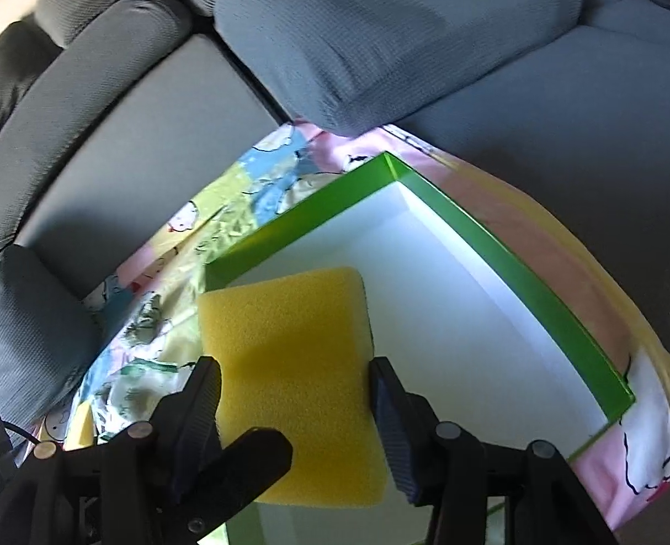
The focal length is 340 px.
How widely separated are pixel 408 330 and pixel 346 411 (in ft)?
0.47

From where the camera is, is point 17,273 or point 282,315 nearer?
point 282,315

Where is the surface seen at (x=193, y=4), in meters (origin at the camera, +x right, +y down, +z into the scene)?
(-0.238, -0.495, 0.434)

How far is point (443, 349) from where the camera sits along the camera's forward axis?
22.0 centimetres

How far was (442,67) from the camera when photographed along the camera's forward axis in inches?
15.90

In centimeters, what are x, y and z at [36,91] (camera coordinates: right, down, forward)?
(-58.1, -37.5, 40.4)

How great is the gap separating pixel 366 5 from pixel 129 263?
649mm

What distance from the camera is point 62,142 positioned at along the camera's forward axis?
0.47m

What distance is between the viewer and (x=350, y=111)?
1.363ft

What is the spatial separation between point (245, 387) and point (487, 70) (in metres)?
0.54

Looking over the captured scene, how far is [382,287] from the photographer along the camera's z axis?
28.1cm

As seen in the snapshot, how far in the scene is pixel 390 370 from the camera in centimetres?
10.7

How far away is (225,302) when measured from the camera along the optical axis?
0.12 metres

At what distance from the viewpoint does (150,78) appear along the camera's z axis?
1.640ft

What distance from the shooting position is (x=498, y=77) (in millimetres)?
406

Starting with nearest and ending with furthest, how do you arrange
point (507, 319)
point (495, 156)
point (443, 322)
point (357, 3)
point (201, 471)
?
1. point (201, 471)
2. point (507, 319)
3. point (443, 322)
4. point (495, 156)
5. point (357, 3)

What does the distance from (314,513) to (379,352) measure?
12.6 centimetres

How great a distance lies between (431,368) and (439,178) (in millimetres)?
205

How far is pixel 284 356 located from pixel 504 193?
25.2cm

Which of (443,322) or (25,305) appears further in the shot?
(25,305)

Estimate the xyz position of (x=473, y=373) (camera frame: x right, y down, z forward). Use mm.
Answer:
(91, 64, 199)

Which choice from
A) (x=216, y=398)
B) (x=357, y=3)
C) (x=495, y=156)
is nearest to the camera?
(x=216, y=398)

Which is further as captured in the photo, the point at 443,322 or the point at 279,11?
the point at 279,11
